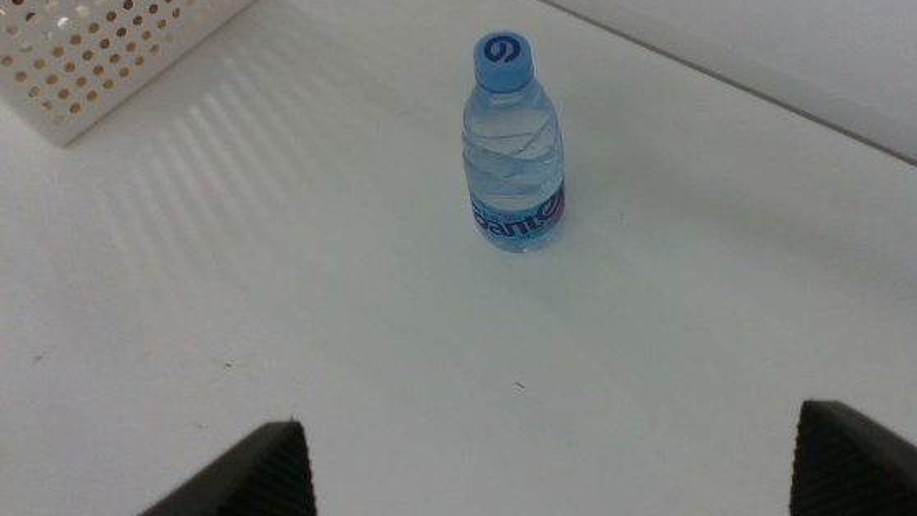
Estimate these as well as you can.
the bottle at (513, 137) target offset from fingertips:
left: 13 millimetres, up: 5 millimetres, forward: 346 millimetres
